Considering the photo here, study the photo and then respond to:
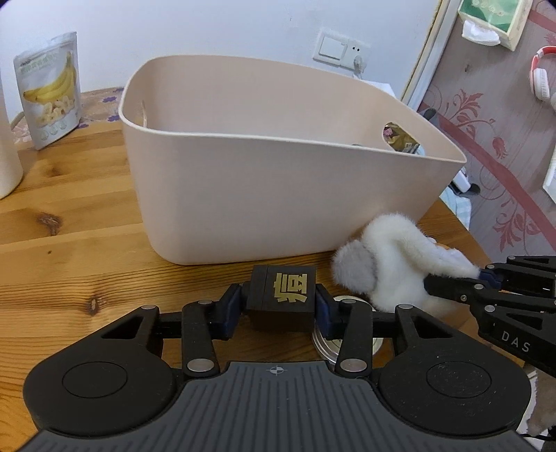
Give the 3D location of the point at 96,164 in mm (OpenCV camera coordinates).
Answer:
(-213, -75, 247)

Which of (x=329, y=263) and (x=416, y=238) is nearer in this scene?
(x=416, y=238)

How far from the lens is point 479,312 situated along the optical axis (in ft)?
0.365

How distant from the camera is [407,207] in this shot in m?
0.203

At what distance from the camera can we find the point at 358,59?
581 millimetres

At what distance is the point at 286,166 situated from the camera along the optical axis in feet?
0.412

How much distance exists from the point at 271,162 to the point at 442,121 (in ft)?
2.681

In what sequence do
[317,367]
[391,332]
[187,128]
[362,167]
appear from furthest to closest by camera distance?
[187,128] → [362,167] → [391,332] → [317,367]

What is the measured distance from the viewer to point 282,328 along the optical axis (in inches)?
5.51

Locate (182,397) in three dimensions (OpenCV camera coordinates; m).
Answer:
(-0.022, 0.039, 0.047)

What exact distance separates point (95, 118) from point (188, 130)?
202 millimetres

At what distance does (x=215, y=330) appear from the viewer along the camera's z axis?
99mm

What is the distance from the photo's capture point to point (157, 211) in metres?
0.137

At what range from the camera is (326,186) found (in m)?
0.146

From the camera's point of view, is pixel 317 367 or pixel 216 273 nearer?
pixel 317 367

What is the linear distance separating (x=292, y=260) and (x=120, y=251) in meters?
0.146

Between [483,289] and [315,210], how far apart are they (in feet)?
0.407

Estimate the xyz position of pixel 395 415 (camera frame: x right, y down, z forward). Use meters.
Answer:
(0.026, 0.041, 0.041)

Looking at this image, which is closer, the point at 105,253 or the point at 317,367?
the point at 317,367

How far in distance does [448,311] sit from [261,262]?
0.163 meters

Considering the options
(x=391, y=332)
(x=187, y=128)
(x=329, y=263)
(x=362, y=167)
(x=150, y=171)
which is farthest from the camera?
(x=187, y=128)

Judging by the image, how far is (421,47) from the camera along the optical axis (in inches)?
23.64

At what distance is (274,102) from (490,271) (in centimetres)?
29.3
